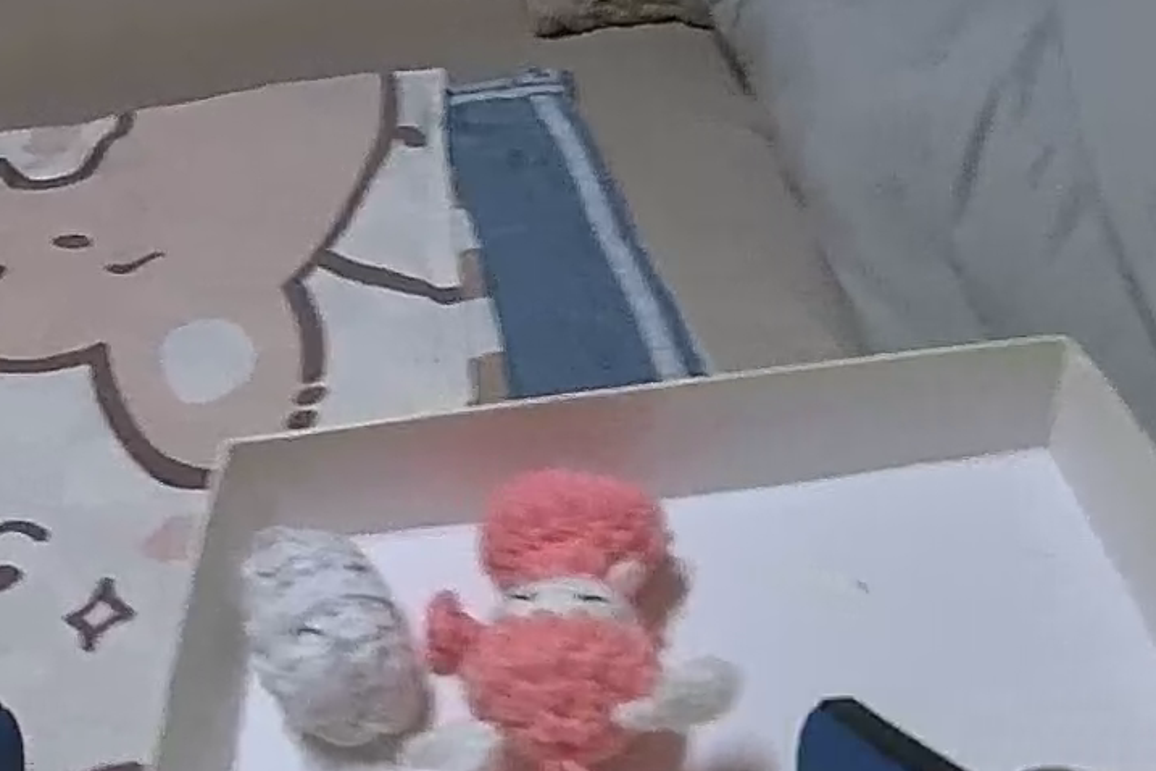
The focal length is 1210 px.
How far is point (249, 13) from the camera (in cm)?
91.6
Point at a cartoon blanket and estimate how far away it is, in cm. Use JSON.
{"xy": [23, 337], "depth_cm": 58.2}
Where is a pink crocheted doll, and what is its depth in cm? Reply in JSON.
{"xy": [569, 679], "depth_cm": 32.7}
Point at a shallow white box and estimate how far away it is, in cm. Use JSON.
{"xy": [963, 542], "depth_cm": 39.5}
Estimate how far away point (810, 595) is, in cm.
38.9
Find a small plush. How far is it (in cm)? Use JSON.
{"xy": [328, 636], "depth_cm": 36.0}
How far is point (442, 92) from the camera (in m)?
0.721
